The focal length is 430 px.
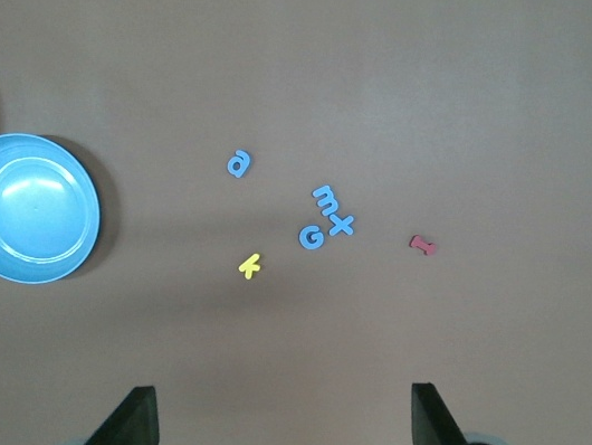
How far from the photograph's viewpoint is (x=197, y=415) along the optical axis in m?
0.628

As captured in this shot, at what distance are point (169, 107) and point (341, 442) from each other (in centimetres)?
52.4

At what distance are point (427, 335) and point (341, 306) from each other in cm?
12.6

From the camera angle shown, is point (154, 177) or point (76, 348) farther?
point (76, 348)

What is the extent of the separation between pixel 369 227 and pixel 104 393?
0.452m

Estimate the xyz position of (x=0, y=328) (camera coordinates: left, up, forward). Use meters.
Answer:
(0.424, -0.152, 0.630)

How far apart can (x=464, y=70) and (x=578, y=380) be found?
1.490 ft

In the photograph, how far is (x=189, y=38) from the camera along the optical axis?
0.556 meters

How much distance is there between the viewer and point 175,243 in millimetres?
594

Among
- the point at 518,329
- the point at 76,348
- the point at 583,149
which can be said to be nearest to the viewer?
the point at 583,149

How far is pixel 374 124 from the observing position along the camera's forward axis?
55.4 cm

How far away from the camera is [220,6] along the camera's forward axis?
1.798 feet

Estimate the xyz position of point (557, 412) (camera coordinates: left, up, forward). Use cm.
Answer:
(-37.3, -27.0, 58.9)

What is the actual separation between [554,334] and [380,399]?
0.846ft

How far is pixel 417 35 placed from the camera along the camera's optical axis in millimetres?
536

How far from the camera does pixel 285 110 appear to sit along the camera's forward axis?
560 mm

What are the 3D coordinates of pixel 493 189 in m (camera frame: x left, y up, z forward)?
(-0.258, 0.043, 0.554)

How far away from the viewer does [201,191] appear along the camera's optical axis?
22.92 inches

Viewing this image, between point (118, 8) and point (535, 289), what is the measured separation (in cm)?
65.6

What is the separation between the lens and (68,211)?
1.948 ft

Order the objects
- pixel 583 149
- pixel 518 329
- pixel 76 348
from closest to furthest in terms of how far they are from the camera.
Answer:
1. pixel 583 149
2. pixel 518 329
3. pixel 76 348
